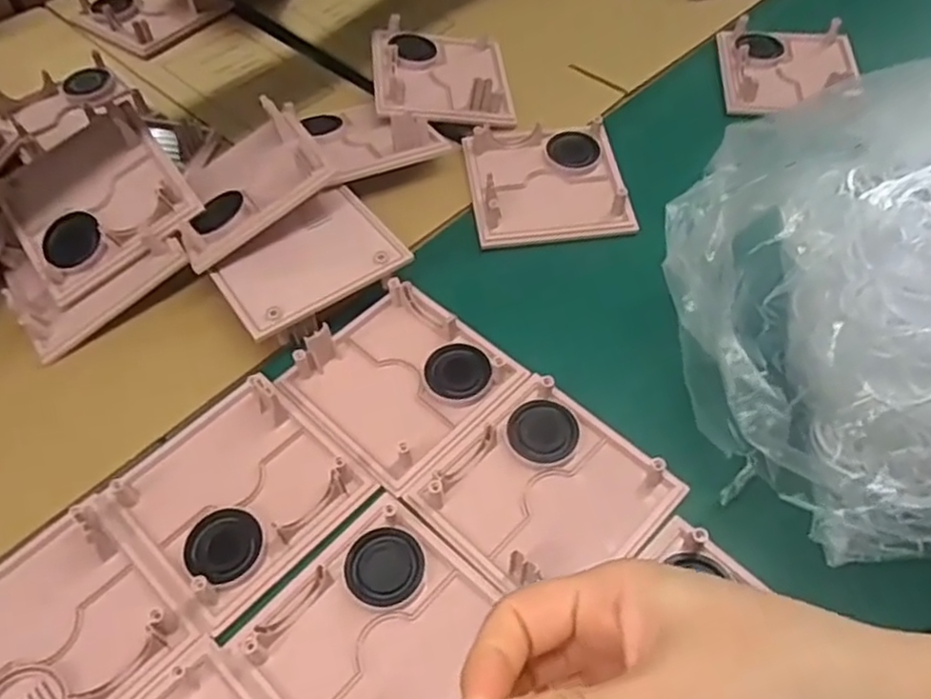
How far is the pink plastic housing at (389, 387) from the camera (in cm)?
42.4
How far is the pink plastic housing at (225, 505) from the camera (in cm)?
38.7
